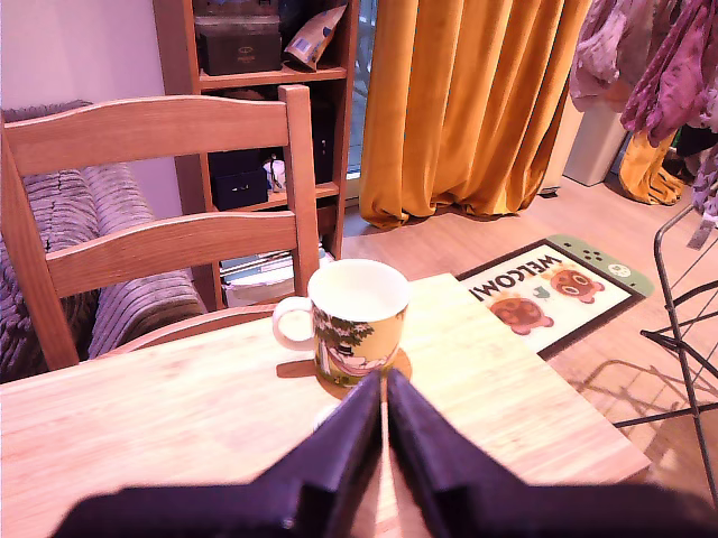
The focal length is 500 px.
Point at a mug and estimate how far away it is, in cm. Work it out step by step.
Position in the image: (357, 302)
Endpoints: (315, 360), (387, 265)
Size in the image = √((387 − 315)² + (360 − 265)²) = 119 px
Real size ≈ 10.0 cm
Depth = focal length × real size ÷ size in the image = 500 × 10.0 ÷ 119 = 42.0 cm
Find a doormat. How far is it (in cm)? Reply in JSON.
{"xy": [557, 288], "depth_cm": 183.0}
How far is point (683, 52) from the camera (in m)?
0.661
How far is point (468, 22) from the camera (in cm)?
166.7
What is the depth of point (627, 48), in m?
0.756
